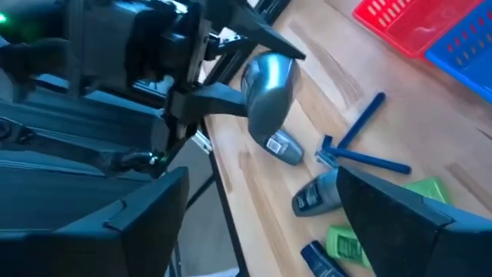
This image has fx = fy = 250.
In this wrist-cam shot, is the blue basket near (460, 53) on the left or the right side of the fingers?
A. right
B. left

A

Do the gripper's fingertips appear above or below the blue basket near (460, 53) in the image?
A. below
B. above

A

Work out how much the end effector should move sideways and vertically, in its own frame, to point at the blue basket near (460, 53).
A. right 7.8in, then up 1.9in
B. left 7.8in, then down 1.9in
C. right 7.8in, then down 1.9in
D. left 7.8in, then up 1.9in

A

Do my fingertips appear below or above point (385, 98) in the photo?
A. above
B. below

B

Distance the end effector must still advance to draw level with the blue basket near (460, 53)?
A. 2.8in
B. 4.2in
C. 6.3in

C

